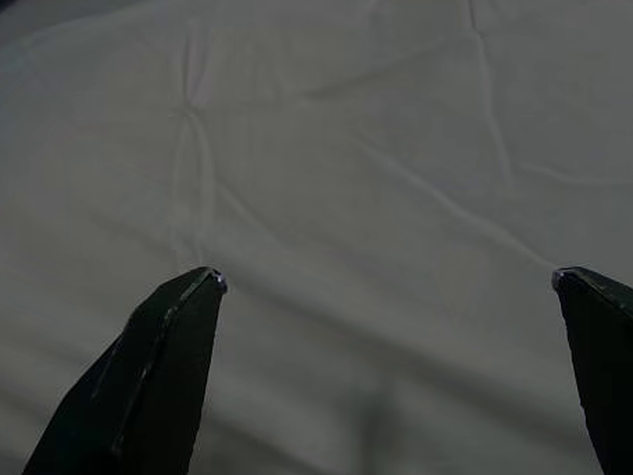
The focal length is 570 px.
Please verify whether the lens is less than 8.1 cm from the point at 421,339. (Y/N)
N.
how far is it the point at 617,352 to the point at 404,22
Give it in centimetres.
About 22.3 cm.
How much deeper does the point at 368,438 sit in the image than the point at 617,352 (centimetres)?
About 11.8 cm.
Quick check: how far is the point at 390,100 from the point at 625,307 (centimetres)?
About 17.9 cm.
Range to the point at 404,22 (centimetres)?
About 27.1 cm.
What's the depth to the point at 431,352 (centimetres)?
About 19.8 cm.
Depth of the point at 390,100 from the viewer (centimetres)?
About 24.7 cm.
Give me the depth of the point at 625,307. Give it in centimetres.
About 8.3 cm.
